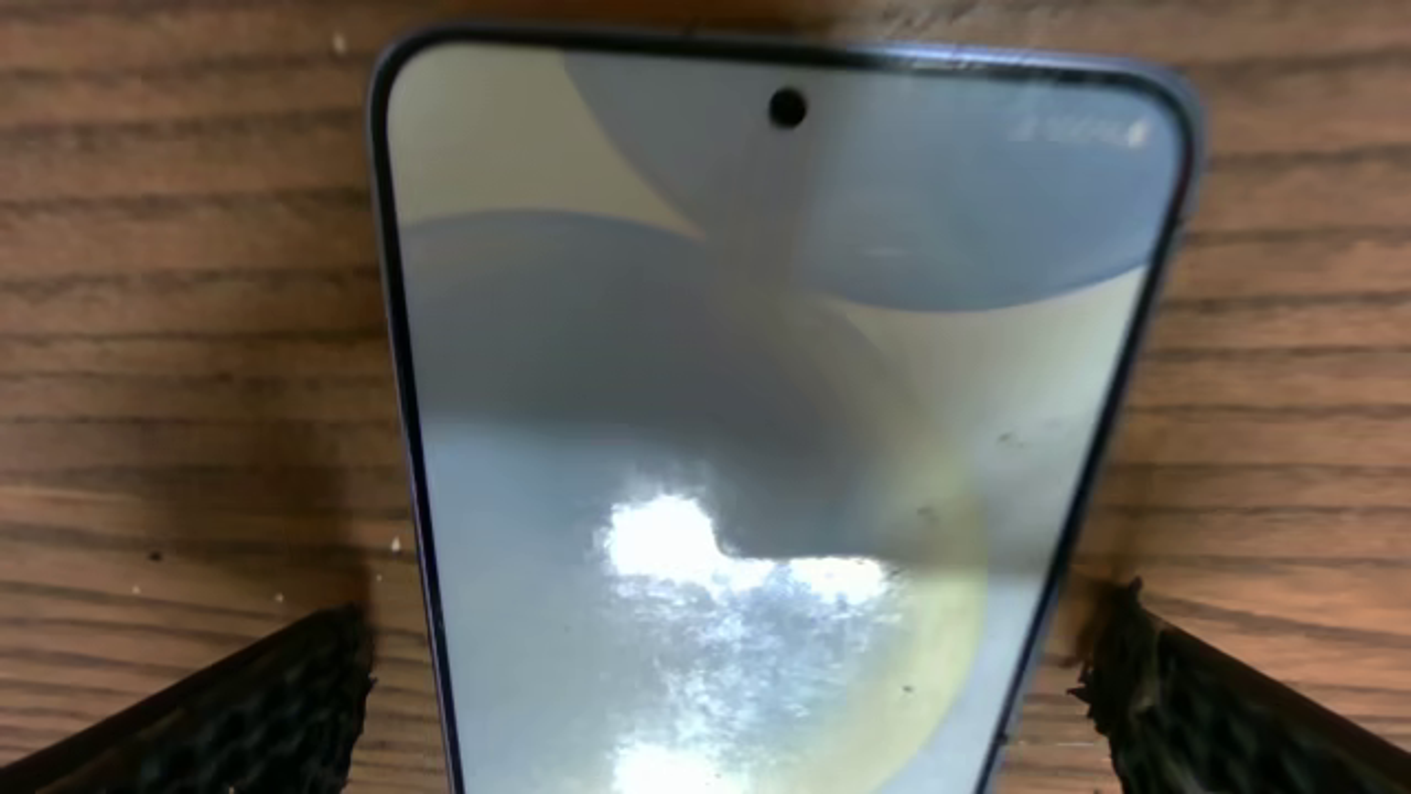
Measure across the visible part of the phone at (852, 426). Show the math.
True size ≈ 7.7 cm
Endpoints: (402, 405), (1102, 439)
Size in the image = √((1102 - 402)² + (439 - 405)²) = 701 px
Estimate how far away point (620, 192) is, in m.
0.068
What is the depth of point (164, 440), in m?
0.086
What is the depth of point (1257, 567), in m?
0.094
